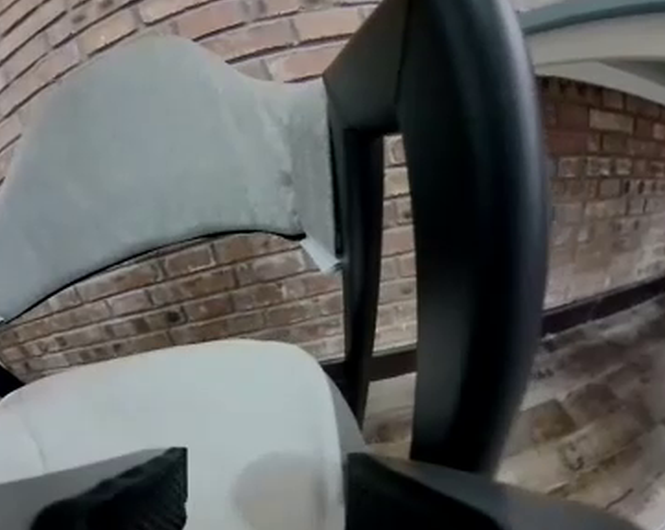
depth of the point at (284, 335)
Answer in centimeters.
That's 64.2 cm.
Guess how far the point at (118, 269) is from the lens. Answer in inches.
Maybe 19.6 in.
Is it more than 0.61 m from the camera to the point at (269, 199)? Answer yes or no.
No.
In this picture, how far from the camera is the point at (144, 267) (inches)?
Somewhere near 20.0 in.
